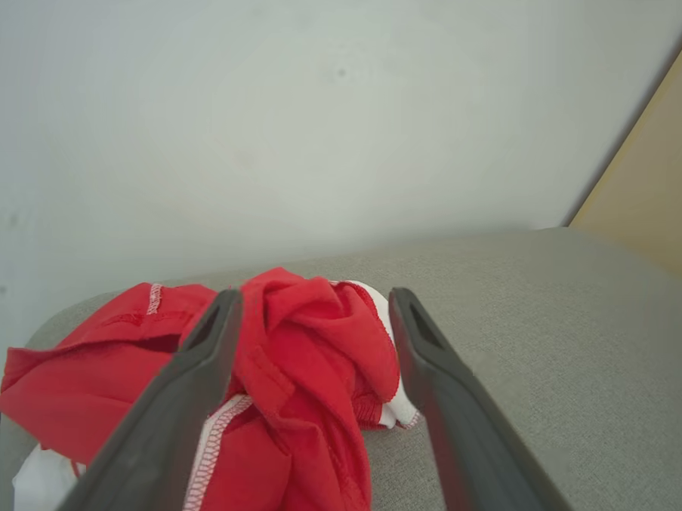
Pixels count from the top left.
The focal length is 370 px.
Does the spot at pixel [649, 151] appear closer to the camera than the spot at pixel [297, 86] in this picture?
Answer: no
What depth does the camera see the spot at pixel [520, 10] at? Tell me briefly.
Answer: 49.9 cm, roughly.
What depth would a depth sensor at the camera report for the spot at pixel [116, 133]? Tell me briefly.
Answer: It's 37.9 cm away.
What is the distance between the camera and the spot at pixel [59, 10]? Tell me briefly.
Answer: Its depth is about 30.8 cm.
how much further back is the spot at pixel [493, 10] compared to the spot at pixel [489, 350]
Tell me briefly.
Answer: Something like 14.7 cm.
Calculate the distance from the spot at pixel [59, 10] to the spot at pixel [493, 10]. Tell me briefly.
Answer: I get 47.3 cm.
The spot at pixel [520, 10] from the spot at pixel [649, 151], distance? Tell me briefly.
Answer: Somewhere around 45.7 cm.
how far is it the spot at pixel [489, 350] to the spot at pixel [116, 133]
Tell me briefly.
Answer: My estimate is 43.0 cm.
